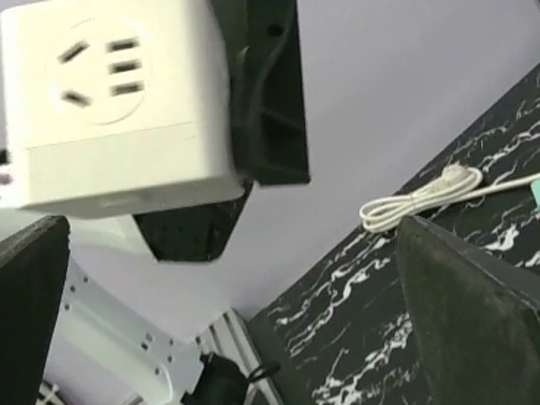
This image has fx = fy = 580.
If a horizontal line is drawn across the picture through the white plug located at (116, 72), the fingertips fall below it.
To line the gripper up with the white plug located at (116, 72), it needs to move 3.1 cm left.
